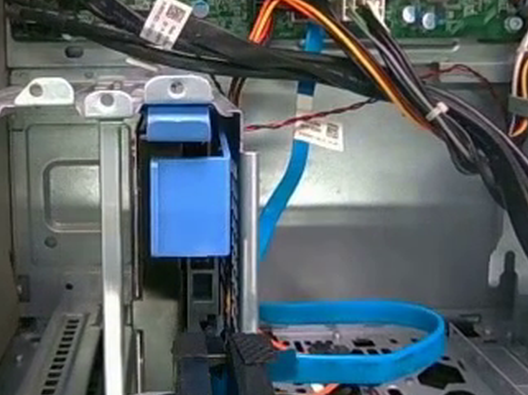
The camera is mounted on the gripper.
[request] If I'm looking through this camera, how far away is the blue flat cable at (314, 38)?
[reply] Estimated at 27.2 cm.
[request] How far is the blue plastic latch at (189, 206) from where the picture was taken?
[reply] 17.2 cm.
